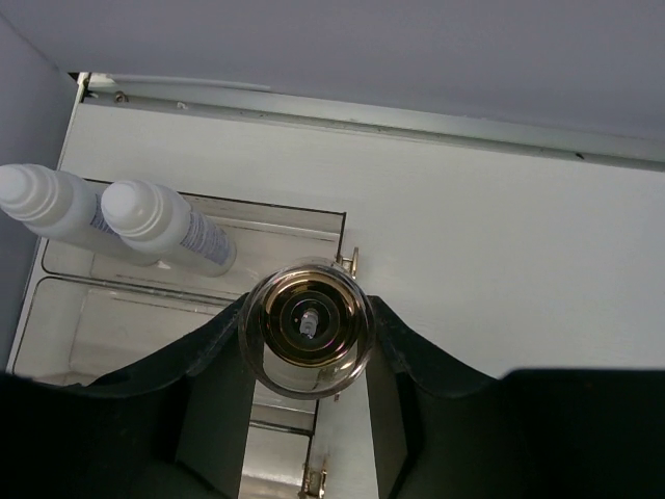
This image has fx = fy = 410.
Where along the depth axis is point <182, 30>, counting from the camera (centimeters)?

33.8 centimetres

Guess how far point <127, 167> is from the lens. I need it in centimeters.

38.3 centimetres

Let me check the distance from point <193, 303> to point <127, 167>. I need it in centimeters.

14.7 centimetres

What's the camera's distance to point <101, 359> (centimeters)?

34.9 centimetres

